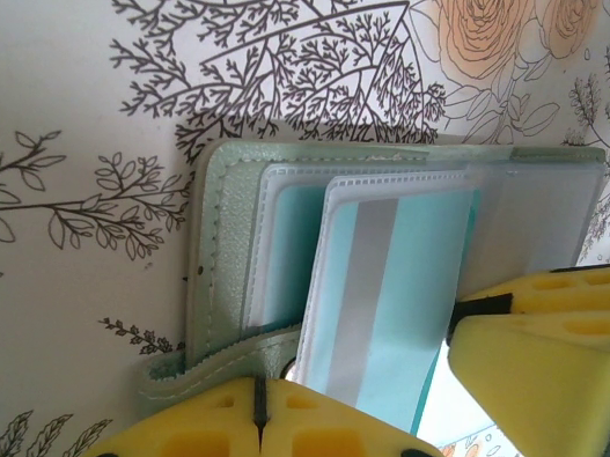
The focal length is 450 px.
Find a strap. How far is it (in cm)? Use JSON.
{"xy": [166, 385], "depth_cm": 8.5}
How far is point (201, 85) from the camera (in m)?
0.075
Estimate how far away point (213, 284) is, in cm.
8.4
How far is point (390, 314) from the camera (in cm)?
10.8
